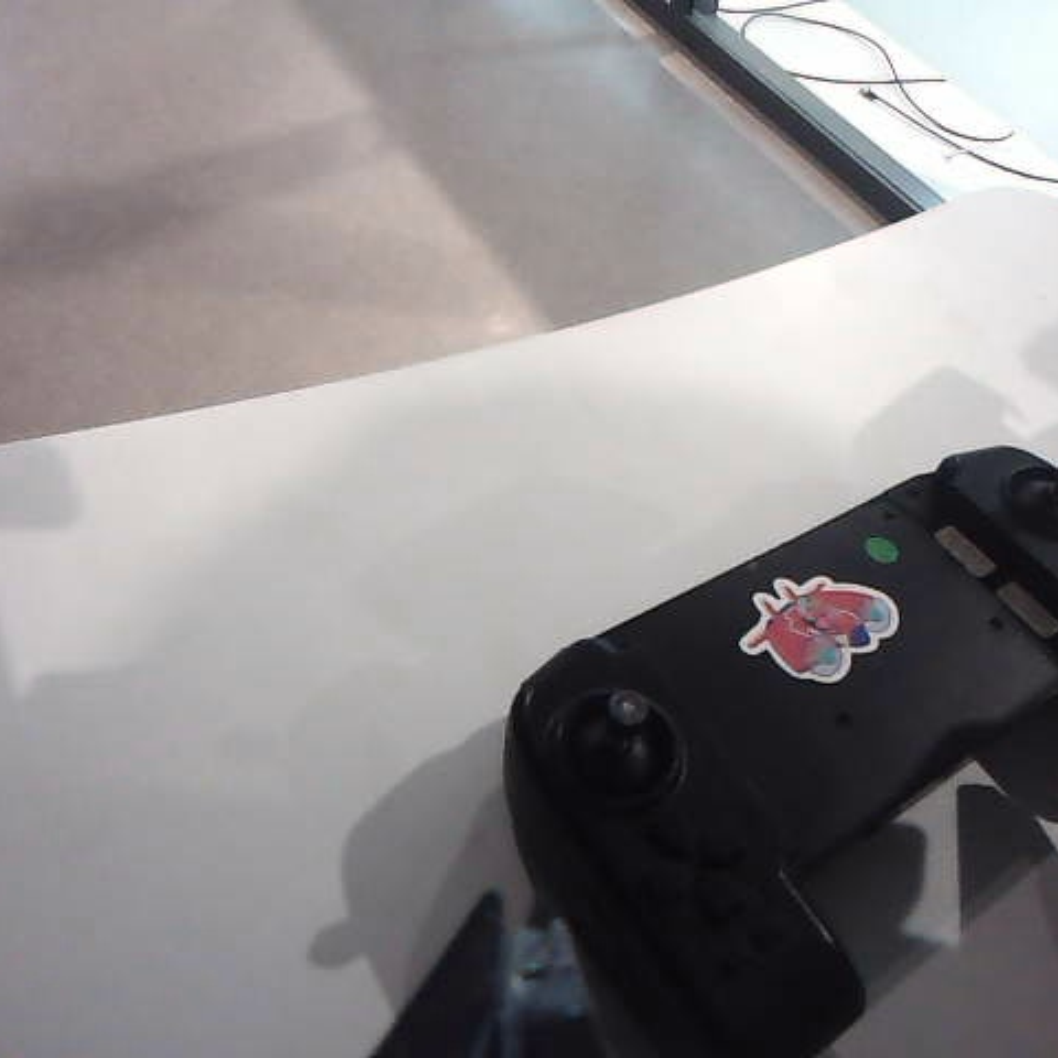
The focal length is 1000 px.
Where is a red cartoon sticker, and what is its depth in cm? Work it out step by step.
Location: (821, 629)
Edge pixels: (757, 610), (878, 646)
Span in the image = √((878 − 757)² + (646 − 610)²) = 126 px
True span ≈ 3.6 cm
Depth = focal length × true span / span in the image = 1000 × 3.6 / 126 = 28.6 cm
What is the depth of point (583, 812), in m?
0.227
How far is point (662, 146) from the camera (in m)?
1.810
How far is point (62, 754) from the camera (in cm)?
25.1
